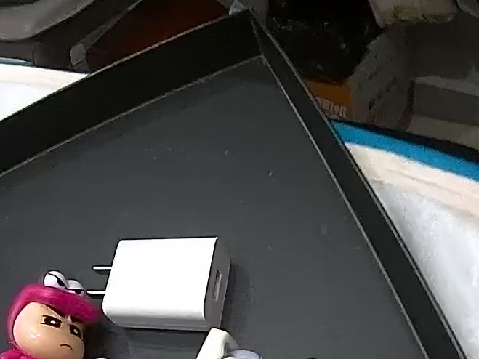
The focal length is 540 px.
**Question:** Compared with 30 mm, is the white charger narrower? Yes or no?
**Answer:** no

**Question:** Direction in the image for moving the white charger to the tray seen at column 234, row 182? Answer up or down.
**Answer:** up

